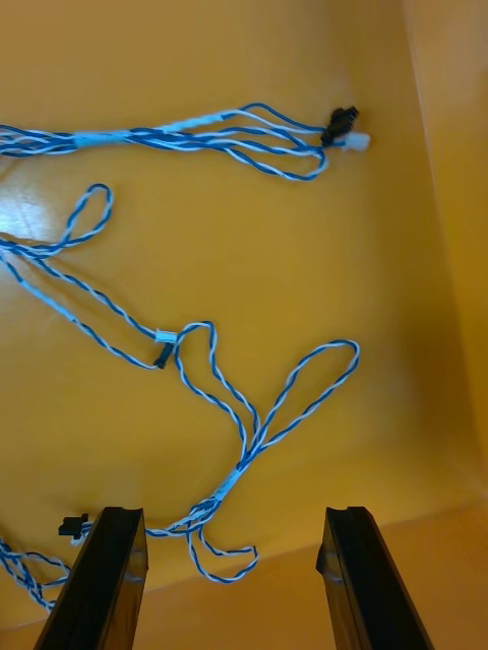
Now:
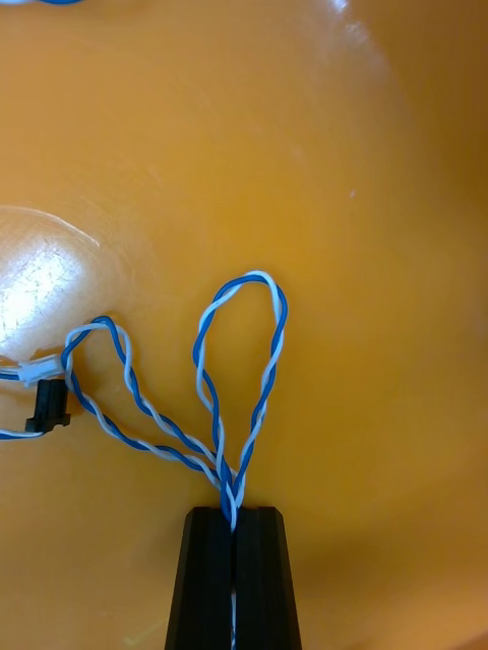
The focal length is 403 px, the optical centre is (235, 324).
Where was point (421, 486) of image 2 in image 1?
[328, 445]
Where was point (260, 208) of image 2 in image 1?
[307, 286]
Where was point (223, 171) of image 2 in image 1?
[298, 264]
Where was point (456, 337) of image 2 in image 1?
[369, 375]
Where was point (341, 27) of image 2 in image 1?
[368, 229]
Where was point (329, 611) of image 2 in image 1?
[255, 503]
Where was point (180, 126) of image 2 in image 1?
[288, 239]
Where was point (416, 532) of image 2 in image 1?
[317, 469]
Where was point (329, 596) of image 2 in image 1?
[259, 494]
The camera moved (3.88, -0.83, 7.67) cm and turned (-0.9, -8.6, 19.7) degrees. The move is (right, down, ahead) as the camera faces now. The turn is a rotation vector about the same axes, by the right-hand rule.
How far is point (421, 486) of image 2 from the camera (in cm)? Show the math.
In image 1: (328, 445)
Lens distortion: small
Corrected for the turn = (328, 445) rotated by (0.9, 8.6, -19.7) degrees = (430, 394)
Parallax in y = 394 - 486 = -92 px
Pixels from centre = 394 - 324 = 70 px
Depth = (focal length · move down - pixels from centre · move ahead) / parallax = (403 · (-0.83) - 70 · 7.67) / (-92) = (-334.49 - 536.9) / (-92) = -871.39 / (-92) = 9.5 cm
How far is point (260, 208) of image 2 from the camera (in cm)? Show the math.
In image 1: (307, 286)
Lens distortion: small
Corrected for the turn = (307, 286) rotated by (0.9, 8.6, -19.7) degrees = (351, 245)
Parallax in x = 351 - 260 = 91 px
Pixels from centre = 351 - 235 = 116 px
Depth = (focal length · move right - pixels from centre · move ahead) / parallax = (403 · 3.88 - 116 · 7.67) / 91 = (1563.64 - 889.72) / 91 = 673.92 / 91 = 7.4 cm
